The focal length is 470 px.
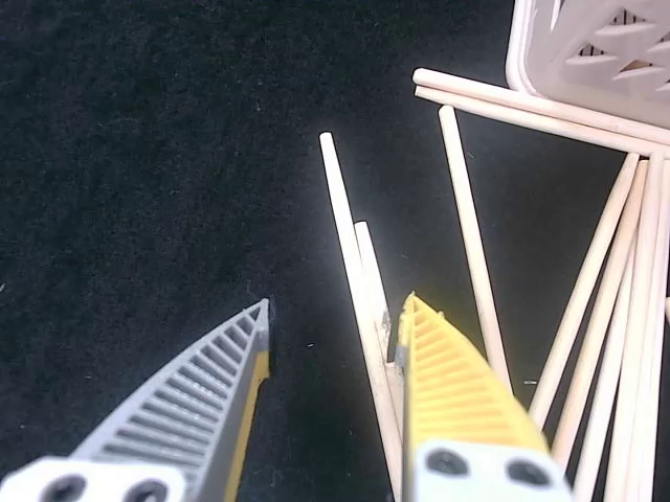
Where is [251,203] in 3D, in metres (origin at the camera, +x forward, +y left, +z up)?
(0.172, 0.026, 0.015)

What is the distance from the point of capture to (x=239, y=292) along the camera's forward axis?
164 mm

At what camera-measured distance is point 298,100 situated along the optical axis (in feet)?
0.602

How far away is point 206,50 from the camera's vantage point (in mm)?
187

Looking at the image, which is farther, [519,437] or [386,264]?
[386,264]

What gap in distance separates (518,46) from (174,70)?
0.446 feet

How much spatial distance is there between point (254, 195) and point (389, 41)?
84 mm

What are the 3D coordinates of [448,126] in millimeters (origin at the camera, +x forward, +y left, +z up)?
(184, -48, 46)

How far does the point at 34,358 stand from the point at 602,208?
0.207 m

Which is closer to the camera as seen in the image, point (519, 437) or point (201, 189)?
point (519, 437)

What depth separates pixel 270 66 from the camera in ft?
0.612

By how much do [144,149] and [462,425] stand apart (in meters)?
0.143

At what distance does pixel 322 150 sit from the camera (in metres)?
0.179

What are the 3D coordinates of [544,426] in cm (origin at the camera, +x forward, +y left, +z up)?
(16.0, -7.4, -6.1)

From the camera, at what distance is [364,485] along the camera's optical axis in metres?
0.152

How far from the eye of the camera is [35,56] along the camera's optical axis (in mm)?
182

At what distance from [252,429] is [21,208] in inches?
4.37

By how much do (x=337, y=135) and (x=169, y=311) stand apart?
0.088 m

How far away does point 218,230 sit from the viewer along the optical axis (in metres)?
0.169

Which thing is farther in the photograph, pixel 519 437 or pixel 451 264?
pixel 451 264

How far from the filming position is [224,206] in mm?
172
